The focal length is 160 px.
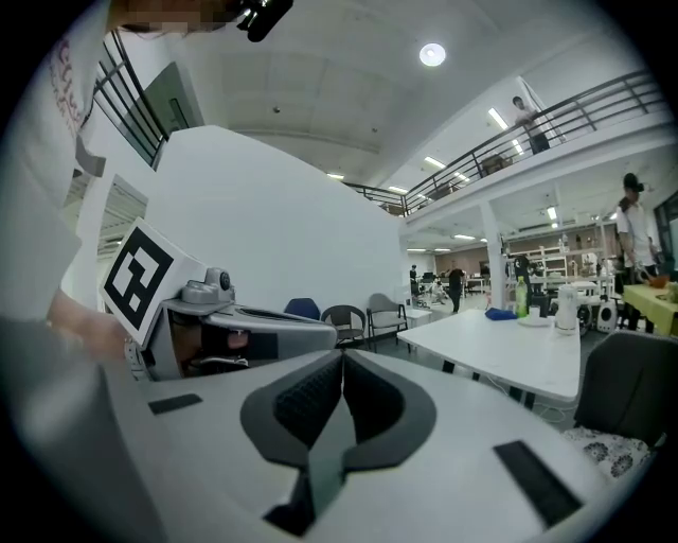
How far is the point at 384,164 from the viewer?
543.7 centimetres

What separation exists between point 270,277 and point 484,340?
2.042 meters

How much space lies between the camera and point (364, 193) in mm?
4574

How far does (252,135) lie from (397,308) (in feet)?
22.902

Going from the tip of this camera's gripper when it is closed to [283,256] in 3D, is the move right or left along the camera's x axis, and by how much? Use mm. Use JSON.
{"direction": "left", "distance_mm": 748}

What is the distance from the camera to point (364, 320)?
6.385 ft

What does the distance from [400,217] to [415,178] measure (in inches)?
112.54

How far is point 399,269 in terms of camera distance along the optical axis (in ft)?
8.713

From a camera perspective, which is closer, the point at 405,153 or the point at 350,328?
the point at 350,328

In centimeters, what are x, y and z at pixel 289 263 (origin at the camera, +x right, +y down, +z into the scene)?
(-67.6, -11.5, 198.1)

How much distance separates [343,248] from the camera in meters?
2.264

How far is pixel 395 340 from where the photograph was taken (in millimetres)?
2350

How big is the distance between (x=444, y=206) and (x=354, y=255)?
289.3 centimetres

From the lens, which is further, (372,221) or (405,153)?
(405,153)

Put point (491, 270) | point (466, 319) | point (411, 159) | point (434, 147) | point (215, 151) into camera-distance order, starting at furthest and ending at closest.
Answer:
point (411, 159) > point (434, 147) > point (491, 270) > point (215, 151) > point (466, 319)

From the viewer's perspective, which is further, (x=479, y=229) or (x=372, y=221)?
(x=479, y=229)

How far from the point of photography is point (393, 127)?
13.406ft

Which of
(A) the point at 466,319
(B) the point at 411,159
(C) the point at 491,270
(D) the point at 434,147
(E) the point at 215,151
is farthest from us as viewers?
(B) the point at 411,159

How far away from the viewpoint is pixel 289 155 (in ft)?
6.819

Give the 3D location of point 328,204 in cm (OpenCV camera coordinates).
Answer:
(-20.1, -100.4, 223.5)

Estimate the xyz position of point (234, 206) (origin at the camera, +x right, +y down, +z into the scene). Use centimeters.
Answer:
(-141.3, -86.8, 177.3)

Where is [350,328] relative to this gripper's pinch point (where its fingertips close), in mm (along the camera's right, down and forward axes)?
(107, 693, 1964)

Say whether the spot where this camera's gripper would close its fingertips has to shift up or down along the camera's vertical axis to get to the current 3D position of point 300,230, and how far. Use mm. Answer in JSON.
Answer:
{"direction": "up", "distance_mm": 612}

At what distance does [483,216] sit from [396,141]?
3.917 meters

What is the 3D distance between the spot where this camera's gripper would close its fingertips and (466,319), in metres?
1.011

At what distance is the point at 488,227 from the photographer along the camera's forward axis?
7.989 ft

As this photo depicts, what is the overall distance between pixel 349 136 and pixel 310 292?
5.862 m
